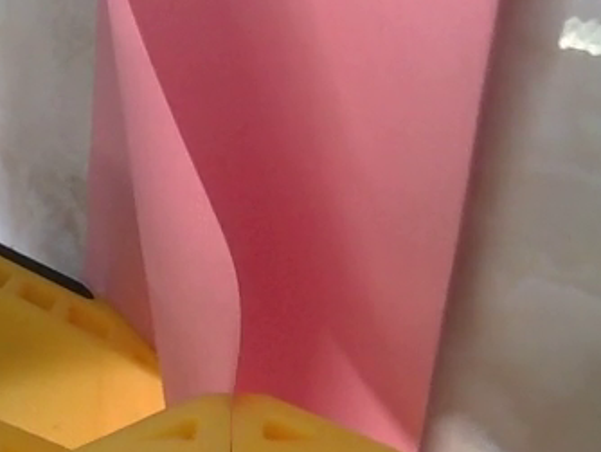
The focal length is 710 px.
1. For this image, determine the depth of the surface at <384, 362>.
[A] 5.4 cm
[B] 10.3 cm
[B] 10.3 cm
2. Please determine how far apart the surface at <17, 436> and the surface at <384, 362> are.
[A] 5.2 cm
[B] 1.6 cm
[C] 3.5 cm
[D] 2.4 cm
[A] 5.2 cm
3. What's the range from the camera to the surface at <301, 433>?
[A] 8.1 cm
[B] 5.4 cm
[A] 8.1 cm
